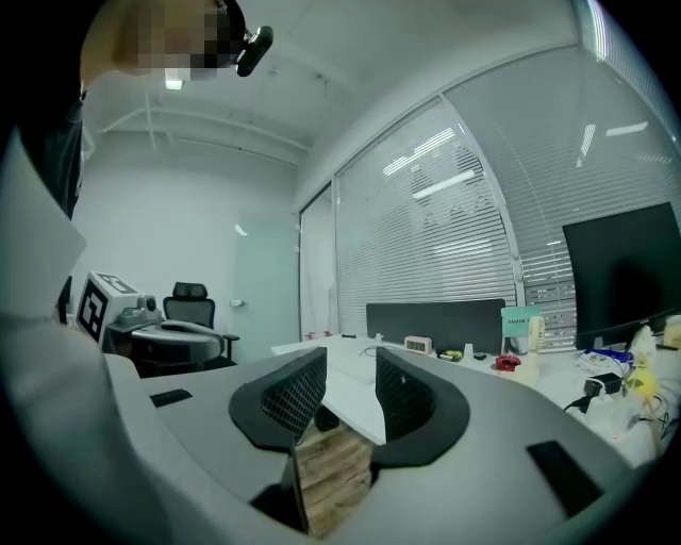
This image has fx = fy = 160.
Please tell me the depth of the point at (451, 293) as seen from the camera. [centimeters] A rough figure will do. 72 centimeters
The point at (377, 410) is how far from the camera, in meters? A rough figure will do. 0.34 meters
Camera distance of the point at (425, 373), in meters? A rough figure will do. 0.07 meters
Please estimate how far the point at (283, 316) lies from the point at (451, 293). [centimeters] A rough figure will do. 201 centimeters
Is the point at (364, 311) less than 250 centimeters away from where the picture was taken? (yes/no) yes
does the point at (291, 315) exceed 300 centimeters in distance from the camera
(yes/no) no
